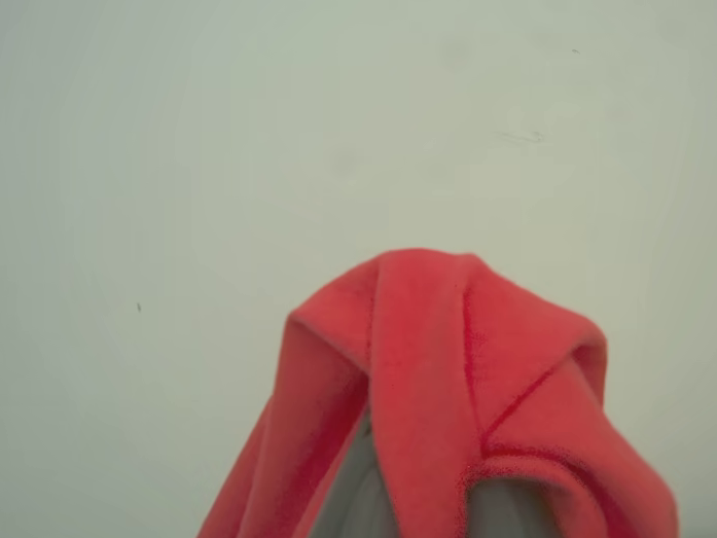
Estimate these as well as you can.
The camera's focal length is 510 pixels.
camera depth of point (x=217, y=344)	616mm
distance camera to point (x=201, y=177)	600mm
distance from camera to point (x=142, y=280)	612mm
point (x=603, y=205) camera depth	590mm
